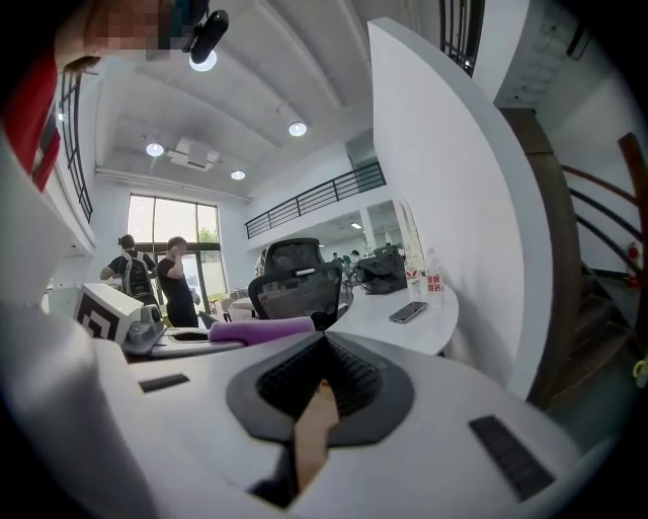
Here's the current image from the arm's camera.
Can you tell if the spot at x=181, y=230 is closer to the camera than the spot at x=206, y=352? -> No.
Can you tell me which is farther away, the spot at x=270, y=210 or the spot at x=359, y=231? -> The spot at x=270, y=210.
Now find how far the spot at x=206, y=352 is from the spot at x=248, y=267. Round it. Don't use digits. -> Six hundred fifteen centimetres.
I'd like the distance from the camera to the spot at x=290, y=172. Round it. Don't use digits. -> Five hundred three centimetres.
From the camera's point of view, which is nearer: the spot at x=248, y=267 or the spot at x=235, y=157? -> The spot at x=235, y=157.
